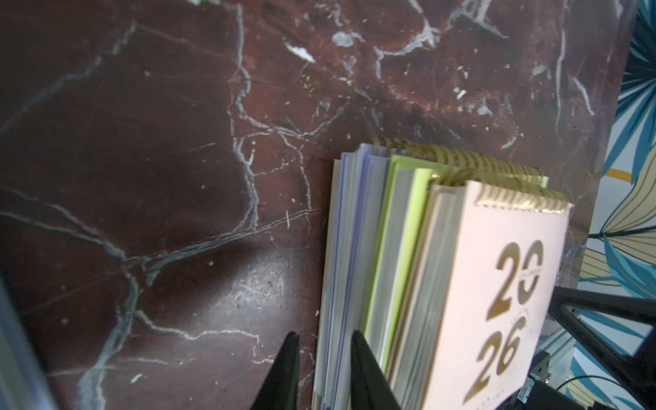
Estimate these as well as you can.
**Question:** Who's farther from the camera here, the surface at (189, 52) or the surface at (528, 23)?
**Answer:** the surface at (528, 23)

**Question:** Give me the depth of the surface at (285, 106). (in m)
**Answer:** ~0.121 m

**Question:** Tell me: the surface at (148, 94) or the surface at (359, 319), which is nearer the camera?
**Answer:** the surface at (148, 94)

